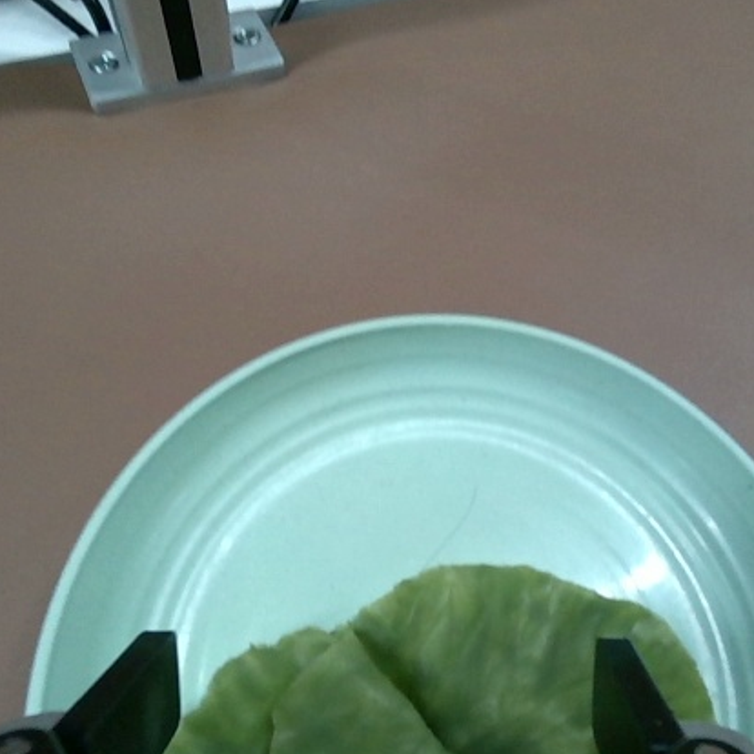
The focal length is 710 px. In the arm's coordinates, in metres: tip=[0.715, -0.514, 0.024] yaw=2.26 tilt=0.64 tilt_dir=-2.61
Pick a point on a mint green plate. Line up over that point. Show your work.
Mint green plate: pixel (383, 450)
Spot straight below the gripper: (386, 675)
Offset right in the image ≈ -0.001 m
Offset up in the image ≈ 0.066 m
Image right, in the arm's axes = (cos(yaw), sin(yaw)) = (cos(2.26), sin(2.26)) = (-0.636, 0.772)
Image up, in the arm's axes = (-sin(yaw), cos(yaw)) = (-0.772, -0.636)
Move = offset right · image right + offset up · image up = -0.001 · (-0.636, 0.772) + 0.066 · (-0.772, -0.636) = (-0.050, -0.043) m
Goal = tip + move = (0.715, -0.514) + (-0.050, -0.043) = (0.665, -0.557) m
Distance to move = √((-0.050)² + (-0.043)²) = 0.066 m
Lined up before the move (within 0.02 m)? 0.066 ≥ 0.02, so no
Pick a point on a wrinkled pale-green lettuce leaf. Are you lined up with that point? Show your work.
Wrinkled pale-green lettuce leaf: pixel (432, 716)
Spot straight below the gripper: (386, 675)
Offset right in the image ≈ 0.011 m
Offset up in the image ≈ -0.009 m
Image right, in the arm's axes = (cos(yaw), sin(yaw)) = (cos(2.26), sin(2.26)) = (-0.636, 0.772)
Image up, in the arm's axes = (-sin(yaw), cos(yaw)) = (-0.772, -0.636)
Move = offset right · image right + offset up · image up = 0.011 · (-0.636, 0.772) + (-0.009) · (-0.772, -0.636) = (0.000, 0.014) m
Goal = tip + move = (0.715, -0.514) + (0.000, 0.014) = (0.715, -0.500) m
Distance to move = √(0.000² + 0.014²) = 0.014 m
Lined up (within 0.02 m)? 0.014 < 0.02, so yes
